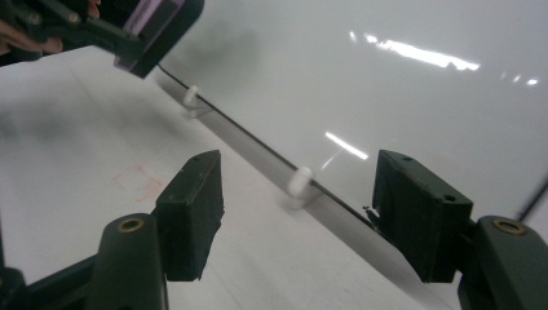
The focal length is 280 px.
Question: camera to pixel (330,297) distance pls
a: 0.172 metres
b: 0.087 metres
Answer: a

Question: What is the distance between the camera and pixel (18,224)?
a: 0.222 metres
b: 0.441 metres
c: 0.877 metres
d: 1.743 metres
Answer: a

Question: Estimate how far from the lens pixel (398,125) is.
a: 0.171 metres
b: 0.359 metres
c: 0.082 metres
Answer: a

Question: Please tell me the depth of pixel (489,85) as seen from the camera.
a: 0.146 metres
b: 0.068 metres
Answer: a

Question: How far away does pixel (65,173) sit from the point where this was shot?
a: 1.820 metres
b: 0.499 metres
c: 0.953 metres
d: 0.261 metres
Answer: d

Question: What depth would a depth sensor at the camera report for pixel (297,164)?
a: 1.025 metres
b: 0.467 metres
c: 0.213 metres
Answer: c

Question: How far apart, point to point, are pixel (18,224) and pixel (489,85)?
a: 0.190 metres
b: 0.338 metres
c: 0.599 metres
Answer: b

